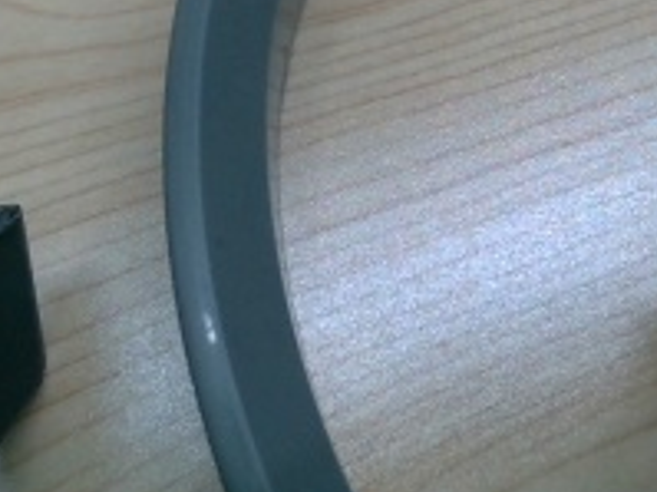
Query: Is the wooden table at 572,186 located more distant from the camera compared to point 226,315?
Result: yes
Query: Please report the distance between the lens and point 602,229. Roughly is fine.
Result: 11 cm
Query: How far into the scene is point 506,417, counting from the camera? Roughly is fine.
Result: 10 cm
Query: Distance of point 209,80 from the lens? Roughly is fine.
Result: 9 cm
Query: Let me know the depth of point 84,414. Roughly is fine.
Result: 10 cm
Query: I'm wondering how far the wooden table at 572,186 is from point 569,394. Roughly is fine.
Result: 3 cm
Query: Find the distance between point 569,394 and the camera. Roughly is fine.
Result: 10 cm
